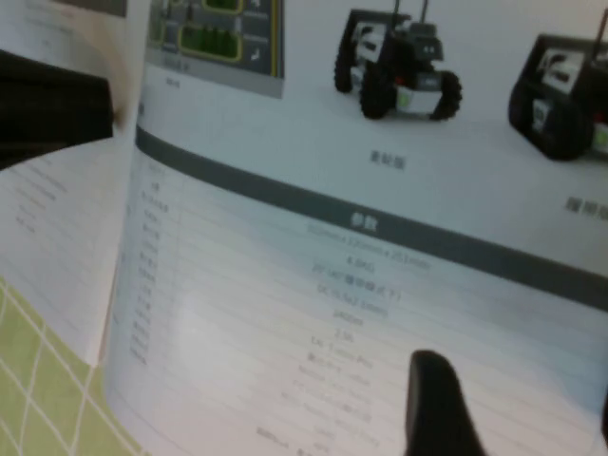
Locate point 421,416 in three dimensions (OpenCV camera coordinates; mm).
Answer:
(18, 27, 88)

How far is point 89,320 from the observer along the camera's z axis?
0.225 m

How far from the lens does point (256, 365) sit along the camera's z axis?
0.157 metres

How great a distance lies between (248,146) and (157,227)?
0.147 feet

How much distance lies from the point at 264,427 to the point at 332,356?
34 mm

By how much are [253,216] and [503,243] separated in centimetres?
6.5

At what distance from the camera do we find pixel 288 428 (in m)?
0.153

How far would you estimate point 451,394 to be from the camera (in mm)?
95

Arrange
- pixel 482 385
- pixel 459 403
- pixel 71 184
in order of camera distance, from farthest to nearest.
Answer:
pixel 71 184, pixel 482 385, pixel 459 403

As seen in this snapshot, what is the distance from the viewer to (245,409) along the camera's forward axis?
0.162 m

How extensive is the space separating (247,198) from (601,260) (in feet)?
0.275

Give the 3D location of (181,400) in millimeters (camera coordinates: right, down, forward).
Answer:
(-37, 49, 178)

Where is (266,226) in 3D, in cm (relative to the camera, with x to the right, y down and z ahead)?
(-0.9, -0.4, 14.8)

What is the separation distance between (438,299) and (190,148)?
0.081 m

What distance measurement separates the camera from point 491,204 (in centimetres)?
11.4

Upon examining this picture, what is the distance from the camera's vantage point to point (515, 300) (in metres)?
0.114

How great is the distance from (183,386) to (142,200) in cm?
5.8

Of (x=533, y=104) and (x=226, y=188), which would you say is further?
(x=226, y=188)

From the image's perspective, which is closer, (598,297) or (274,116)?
(598,297)

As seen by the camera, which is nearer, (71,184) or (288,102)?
(288,102)

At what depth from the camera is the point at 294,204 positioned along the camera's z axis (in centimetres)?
14.2

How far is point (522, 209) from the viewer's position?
0.111m

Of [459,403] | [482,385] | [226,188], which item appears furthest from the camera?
[226,188]
